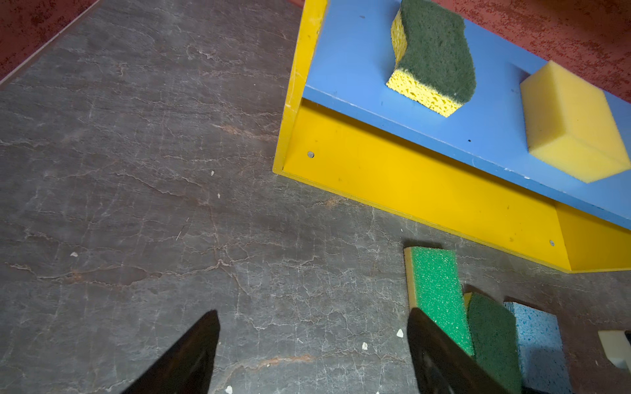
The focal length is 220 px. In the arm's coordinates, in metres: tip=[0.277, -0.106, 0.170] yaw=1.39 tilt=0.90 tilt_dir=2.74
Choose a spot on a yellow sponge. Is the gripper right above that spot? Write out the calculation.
Yellow sponge: pixel (575, 140)
Going straight down, the gripper lands at: (271, 308)
Error right in the image ≈ 0.232 m
Error up in the image ≈ 0.123 m
Image right, in the arm's axes = (cos(yaw), sin(yaw)) = (cos(1.39), sin(1.39)) = (0.180, 0.984)
Image up, in the arm's axes = (-sin(yaw), cos(yaw)) = (-0.984, 0.180)
Move = error right * image right + error up * image up = 0.232 * (0.180, 0.984) + 0.123 * (-0.984, 0.180) = (-0.079, 0.250) m
New position = tip + move = (0.277, -0.106) + (-0.079, 0.250) = (0.198, 0.144) m
Distance to move = sqrt((-0.079)^2 + 0.250^2) = 0.262 m
Lined up (within 0.02 m)? 0.262 >= 0.02, so no
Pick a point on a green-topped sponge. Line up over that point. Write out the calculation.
Green-topped sponge: pixel (491, 319)
Going straight down, the gripper lands at: (271, 308)
Error right in the image ≈ 0.271 m
Error up in the image ≈ -0.016 m
Image right, in the arm's axes = (cos(yaw), sin(yaw)) = (cos(1.39), sin(1.39)) = (0.180, 0.984)
Image up, in the arm's axes = (-sin(yaw), cos(yaw)) = (-0.984, 0.180)
Move = error right * image right + error up * image up = 0.271 * (0.180, 0.984) + (-0.016) * (-0.984, 0.180) = (0.065, 0.264) m
New position = tip + move = (0.277, -0.106) + (0.065, 0.264) = (0.342, 0.158) m
Distance to move = sqrt(0.065^2 + 0.264^2) = 0.272 m
Lined up already (within 0.02 m)? 0.272 >= 0.02, so no
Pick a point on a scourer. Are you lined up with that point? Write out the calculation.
Scourer: pixel (434, 292)
Going straight down, the gripper lands at: (271, 308)
Error right in the image ≈ 0.196 m
Error up in the image ≈ 0.014 m
Image right, in the arm's axes = (cos(yaw), sin(yaw)) = (cos(1.39), sin(1.39)) = (0.180, 0.984)
Image up, in the arm's axes = (-sin(yaw), cos(yaw)) = (-0.984, 0.180)
Move = error right * image right + error up * image up = 0.196 * (0.180, 0.984) + 0.014 * (-0.984, 0.180) = (0.022, 0.195) m
New position = tip + move = (0.277, -0.106) + (0.022, 0.195) = (0.299, 0.089) m
Distance to move = sqrt(0.022^2 + 0.195^2) = 0.196 m
Lined up (within 0.02 m)? 0.196 >= 0.02, so no
